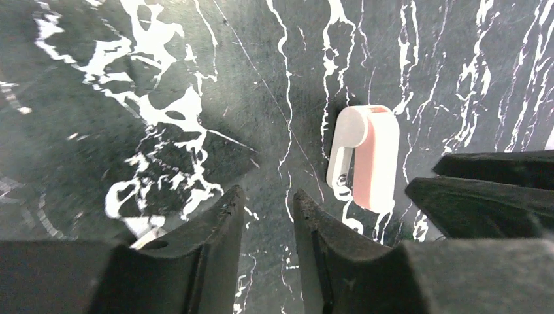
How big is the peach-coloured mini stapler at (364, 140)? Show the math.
Actual span ≈ 6.3 cm
Endpoints: (359, 204), (367, 105)
Apparent span = sqrt((367 - 359)^2 + (204 - 105)^2) = 99 px
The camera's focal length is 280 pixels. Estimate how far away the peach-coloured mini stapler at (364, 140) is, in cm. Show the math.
Depth = focal length * actual span / apparent span = 280 * 6.3 / 99 = 17.8 cm
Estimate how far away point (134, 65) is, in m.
0.119
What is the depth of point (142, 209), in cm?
14.6
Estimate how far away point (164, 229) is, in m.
0.157
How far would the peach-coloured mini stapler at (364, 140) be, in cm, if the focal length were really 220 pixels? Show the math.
Depth = focal length * actual span / apparent span = 220 * 6.3 / 99 = 14.0 cm
